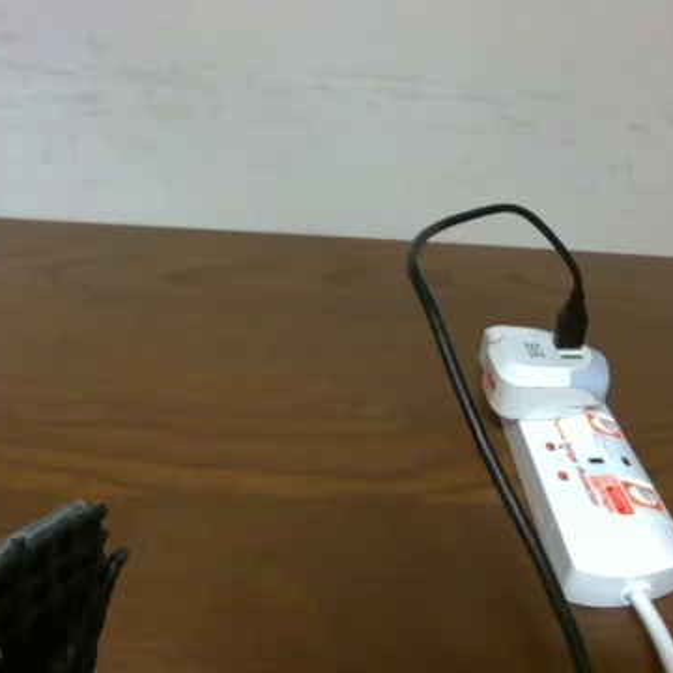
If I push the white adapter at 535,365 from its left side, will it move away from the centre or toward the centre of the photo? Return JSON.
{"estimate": "away from the centre"}
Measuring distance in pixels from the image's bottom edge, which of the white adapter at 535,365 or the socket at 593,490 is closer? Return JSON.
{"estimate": "the socket"}
